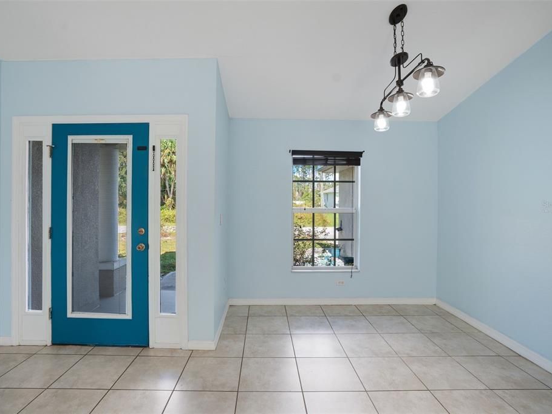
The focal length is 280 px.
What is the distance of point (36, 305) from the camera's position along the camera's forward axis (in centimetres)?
258

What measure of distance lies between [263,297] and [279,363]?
57.0 inches

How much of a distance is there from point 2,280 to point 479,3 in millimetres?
4795

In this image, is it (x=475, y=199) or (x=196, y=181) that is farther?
(x=475, y=199)

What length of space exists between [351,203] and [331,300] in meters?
1.41

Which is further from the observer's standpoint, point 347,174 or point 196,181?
point 347,174

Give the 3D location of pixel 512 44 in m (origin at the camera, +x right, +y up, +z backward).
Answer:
(2.12, 1.47, -2.56)

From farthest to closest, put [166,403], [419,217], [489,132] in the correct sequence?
[419,217]
[489,132]
[166,403]

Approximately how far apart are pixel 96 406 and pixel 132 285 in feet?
3.19

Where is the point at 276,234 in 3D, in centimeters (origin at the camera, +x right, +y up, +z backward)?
(-1, -37, -381)

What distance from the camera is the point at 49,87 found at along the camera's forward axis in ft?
8.37

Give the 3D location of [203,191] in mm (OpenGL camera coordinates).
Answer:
(-686, 145, -2553)

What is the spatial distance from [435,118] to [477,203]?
1.32 metres

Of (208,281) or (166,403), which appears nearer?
(166,403)

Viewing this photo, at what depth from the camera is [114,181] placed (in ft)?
8.47

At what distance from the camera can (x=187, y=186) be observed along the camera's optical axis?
2.54m

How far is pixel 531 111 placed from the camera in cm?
258

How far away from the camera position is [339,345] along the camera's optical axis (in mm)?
2713

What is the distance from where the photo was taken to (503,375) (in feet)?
7.58

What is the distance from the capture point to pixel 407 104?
80.8 inches

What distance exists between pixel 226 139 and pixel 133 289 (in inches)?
78.0

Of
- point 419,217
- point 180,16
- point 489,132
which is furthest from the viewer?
point 419,217

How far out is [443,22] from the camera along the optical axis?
2.34 m
